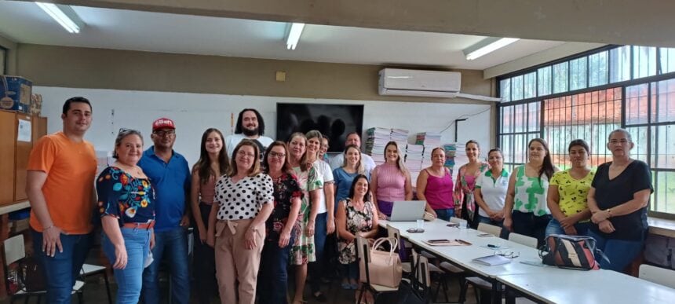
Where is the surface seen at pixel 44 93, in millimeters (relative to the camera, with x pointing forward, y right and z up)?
(5828, -4036, 811)

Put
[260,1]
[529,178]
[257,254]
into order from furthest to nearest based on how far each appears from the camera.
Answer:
[529,178], [257,254], [260,1]

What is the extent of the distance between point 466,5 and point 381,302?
7.38 ft

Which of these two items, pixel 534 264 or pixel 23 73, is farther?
pixel 23 73

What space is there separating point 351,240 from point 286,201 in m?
0.96

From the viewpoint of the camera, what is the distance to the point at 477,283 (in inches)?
129

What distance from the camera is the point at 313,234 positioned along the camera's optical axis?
12.6 feet

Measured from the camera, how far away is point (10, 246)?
122 inches

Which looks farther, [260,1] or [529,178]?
[529,178]

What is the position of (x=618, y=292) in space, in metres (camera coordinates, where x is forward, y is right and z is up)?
(2.32, 1.54, -0.77)

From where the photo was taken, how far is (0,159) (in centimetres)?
416

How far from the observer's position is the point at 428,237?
375 centimetres

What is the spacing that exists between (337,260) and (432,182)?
1.49 m

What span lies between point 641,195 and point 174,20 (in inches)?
188

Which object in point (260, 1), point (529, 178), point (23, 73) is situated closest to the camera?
point (260, 1)

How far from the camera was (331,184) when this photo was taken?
4.11 meters

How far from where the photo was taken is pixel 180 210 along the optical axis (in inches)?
124

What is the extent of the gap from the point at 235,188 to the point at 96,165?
917mm

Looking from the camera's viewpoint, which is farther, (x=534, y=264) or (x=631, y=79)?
(x=631, y=79)

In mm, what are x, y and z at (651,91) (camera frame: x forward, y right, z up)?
(4551, 3371, 650)

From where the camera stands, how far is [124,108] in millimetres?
6059

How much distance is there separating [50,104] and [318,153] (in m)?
4.12

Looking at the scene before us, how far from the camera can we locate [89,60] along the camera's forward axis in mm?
5988
